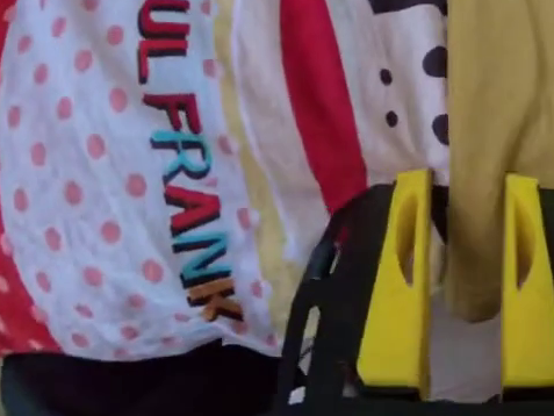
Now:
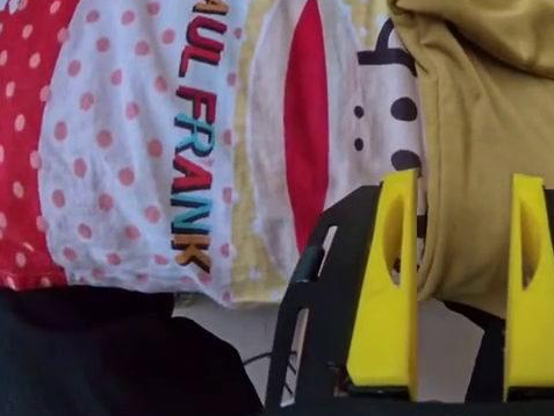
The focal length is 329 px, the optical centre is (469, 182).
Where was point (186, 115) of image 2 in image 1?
[164, 131]
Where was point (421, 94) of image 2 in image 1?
[451, 41]
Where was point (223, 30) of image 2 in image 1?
[185, 8]
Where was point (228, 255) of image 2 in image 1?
[261, 294]
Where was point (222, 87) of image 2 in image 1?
[199, 81]
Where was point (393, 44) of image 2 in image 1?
out of view
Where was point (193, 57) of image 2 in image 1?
[153, 53]
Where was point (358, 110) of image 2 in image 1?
[384, 75]
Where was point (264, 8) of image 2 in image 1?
out of view
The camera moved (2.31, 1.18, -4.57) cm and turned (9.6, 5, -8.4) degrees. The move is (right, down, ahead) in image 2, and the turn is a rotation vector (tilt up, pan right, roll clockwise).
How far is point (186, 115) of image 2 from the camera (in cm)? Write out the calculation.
Same point in image 1: (164, 131)
Lens distortion: too large to triangulate
Depth ≈ 12.4 cm
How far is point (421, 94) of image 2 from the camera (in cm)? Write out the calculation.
Same point in image 1: (451, 41)
Lens distortion: too large to triangulate
Depth ≈ 23.0 cm
